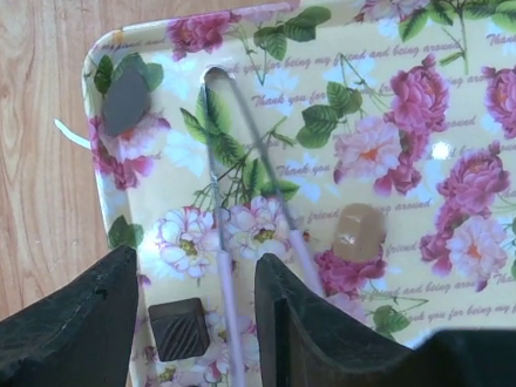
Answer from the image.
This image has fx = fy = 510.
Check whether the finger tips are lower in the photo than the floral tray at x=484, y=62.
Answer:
Yes
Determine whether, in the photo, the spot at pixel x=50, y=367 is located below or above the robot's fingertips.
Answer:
Below
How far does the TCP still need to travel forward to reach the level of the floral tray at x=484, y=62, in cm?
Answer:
12.5cm
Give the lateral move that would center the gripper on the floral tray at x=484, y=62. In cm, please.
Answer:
Right: 13.6cm
